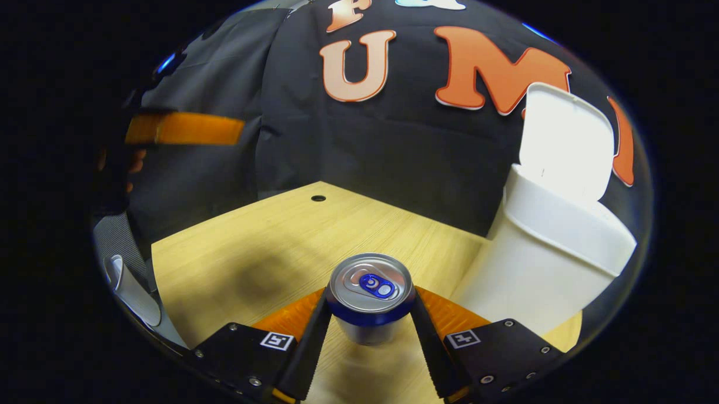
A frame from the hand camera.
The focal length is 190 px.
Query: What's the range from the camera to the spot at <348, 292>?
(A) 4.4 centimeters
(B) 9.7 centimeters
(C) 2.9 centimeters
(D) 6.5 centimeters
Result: B
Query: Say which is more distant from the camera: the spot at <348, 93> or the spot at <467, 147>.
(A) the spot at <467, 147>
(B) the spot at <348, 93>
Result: B
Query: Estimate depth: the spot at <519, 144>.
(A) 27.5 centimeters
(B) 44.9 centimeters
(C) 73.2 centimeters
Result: A
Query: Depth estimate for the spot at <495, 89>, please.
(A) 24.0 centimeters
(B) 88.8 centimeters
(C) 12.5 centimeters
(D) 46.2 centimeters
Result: A
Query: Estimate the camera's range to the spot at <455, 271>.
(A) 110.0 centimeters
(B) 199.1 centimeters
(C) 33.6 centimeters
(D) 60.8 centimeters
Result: C
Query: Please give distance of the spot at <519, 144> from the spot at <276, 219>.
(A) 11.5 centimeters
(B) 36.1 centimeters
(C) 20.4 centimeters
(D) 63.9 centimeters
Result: D
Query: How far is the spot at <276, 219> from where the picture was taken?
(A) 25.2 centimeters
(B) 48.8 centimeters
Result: B
